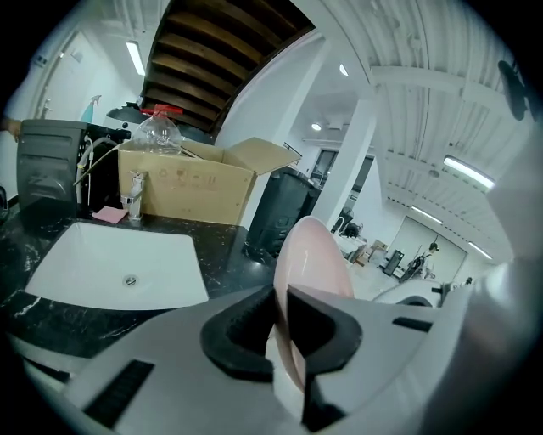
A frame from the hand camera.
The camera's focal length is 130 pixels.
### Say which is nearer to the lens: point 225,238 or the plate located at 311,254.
The plate located at 311,254, it seems.

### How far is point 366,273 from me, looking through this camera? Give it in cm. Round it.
Roughly 319 cm.

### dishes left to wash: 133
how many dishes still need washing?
There are 133 dishes left to wash.

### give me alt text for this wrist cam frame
A gripper holds a pale pink dish beside a sink set in a dark countertop, with a large open room behind.

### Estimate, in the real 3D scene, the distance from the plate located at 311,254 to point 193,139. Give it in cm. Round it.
Around 146 cm.

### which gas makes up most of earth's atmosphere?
Nitrogen

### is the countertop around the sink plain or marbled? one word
Marbled

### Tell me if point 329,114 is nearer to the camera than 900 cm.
yes

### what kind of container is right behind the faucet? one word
Box

